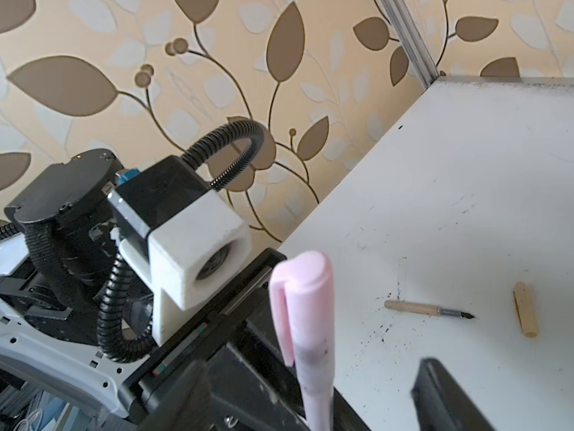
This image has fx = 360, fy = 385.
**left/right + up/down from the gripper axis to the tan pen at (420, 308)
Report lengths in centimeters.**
Right 14 centimeters; down 27 centimeters.

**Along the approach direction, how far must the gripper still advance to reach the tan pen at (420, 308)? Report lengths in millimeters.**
282 millimeters.

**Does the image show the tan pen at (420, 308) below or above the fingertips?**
Above.

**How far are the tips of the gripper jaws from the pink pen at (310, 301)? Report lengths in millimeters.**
23 millimeters.

